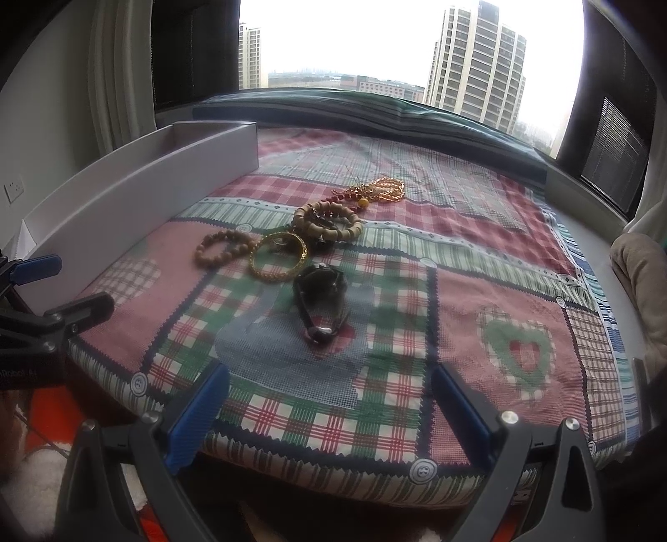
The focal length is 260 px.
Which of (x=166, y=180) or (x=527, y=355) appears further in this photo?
(x=166, y=180)

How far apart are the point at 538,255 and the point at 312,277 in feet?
1.337

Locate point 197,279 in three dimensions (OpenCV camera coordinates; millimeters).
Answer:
(-148, -8, 260)

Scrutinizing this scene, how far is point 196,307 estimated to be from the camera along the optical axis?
0.232 metres

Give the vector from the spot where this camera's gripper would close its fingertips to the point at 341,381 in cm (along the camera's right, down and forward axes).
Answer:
(0.8, 3.9, 6.8)

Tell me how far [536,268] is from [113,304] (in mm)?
520

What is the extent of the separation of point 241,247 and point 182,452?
257 mm

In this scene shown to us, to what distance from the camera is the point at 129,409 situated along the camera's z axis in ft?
0.530

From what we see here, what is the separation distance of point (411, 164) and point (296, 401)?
550 mm

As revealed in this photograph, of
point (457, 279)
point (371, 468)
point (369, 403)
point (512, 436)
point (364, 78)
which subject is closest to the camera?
point (512, 436)

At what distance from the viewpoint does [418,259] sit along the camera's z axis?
30.2 centimetres

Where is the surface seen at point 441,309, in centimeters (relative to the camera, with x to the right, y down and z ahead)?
(11.6, 2.3, 25.0)

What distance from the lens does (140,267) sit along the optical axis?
26.2 cm

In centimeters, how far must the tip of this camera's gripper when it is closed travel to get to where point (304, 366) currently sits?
8.0

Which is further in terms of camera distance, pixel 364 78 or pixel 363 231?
pixel 364 78

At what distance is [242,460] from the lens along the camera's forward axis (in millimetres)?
150

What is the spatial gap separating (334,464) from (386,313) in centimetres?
14.8

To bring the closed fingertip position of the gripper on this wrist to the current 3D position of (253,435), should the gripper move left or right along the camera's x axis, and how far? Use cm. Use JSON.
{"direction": "left", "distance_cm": 5.6}

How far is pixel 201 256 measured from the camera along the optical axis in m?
0.280

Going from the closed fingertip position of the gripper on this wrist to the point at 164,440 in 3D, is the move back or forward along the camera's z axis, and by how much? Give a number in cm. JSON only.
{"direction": "back", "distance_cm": 7.2}

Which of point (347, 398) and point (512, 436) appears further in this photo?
point (347, 398)

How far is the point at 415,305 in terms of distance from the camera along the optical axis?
0.251 metres

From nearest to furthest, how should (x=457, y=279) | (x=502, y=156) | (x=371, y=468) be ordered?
(x=371, y=468) < (x=457, y=279) < (x=502, y=156)

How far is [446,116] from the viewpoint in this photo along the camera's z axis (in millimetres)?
566

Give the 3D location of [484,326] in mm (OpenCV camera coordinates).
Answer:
(166, 42, 237)

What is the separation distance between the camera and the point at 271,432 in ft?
0.527

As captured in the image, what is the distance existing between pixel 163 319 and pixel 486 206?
568mm
